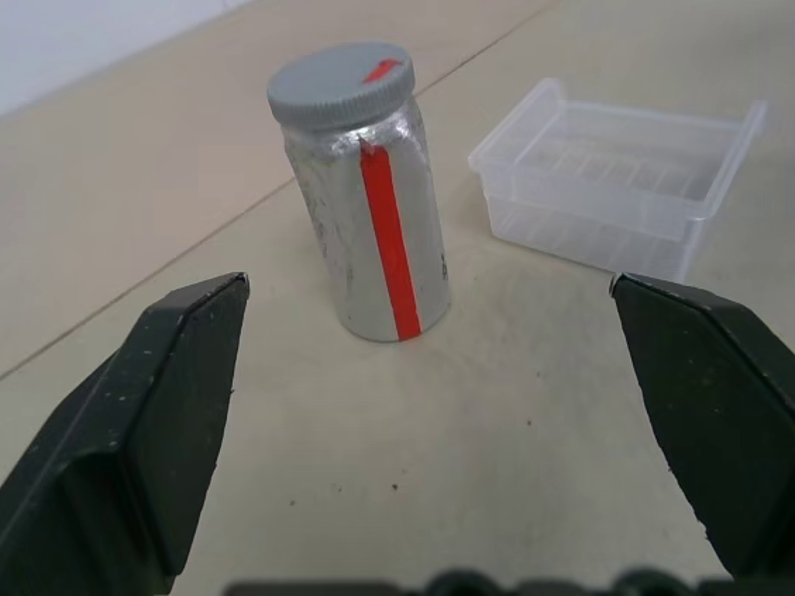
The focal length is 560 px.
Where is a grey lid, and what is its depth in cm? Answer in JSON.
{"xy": [340, 83], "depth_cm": 18.8}
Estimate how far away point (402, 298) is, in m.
0.229
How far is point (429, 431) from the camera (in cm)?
21.0
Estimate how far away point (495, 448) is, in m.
0.198
